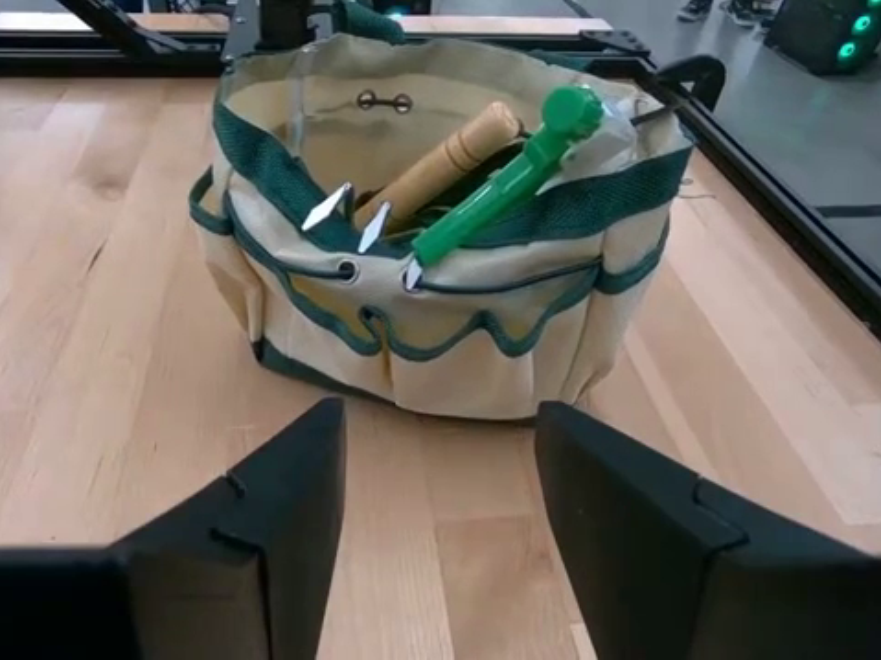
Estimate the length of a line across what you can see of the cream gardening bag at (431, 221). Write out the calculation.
Real span ≈ 17.6 cm
Endpoints: (216, 163), (647, 281)
Span in pixels = √((647 - 216)² + (281 - 163)²) = 447 px
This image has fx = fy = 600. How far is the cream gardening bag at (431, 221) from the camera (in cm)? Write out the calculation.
Depth = focal length × real span / span in pixels = 600 × 17.6 / 447 = 23.6 cm
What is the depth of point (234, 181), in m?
0.24
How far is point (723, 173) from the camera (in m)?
0.49
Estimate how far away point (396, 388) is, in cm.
26.6
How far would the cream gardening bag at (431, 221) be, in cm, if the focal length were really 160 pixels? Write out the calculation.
Depth = focal length × real span / span in pixels = 160 × 17.6 / 447 = 6.3 cm
